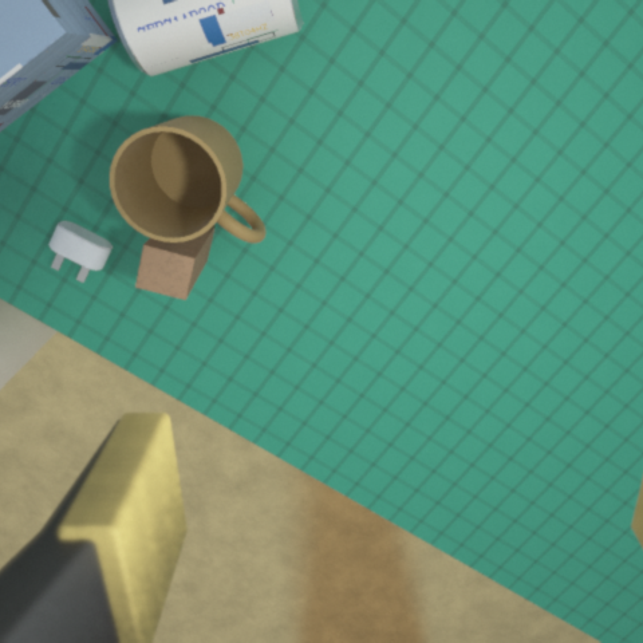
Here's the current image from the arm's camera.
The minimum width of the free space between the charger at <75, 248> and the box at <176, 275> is 1.7 inches.
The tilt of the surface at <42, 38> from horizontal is 1°.
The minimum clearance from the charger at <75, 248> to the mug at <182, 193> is 2.4 inches.
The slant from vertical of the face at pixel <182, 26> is 70°.
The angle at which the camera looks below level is 69°.
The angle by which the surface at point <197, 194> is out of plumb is 90°.
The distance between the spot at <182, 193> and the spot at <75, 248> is 3.8 inches.
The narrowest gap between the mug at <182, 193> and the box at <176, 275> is 0.3 inches.
